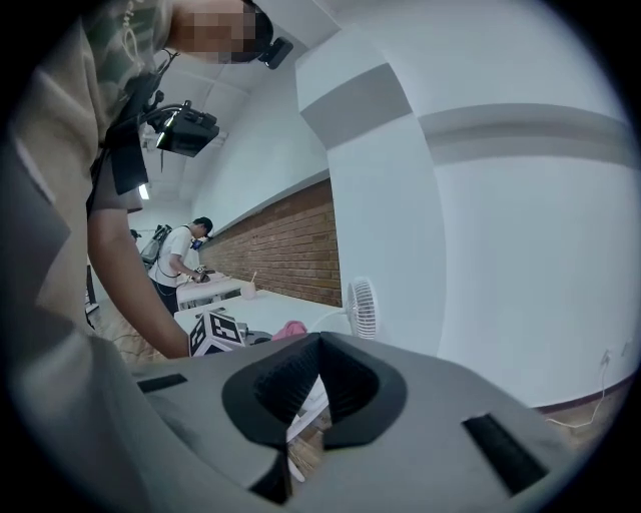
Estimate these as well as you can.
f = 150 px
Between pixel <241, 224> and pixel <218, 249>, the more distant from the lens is pixel <218, 249>.
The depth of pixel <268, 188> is 1.01 meters.
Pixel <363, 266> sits 0.58 meters from the camera.
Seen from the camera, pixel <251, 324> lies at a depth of 0.54 meters.
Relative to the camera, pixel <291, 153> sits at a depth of 0.83 meters.
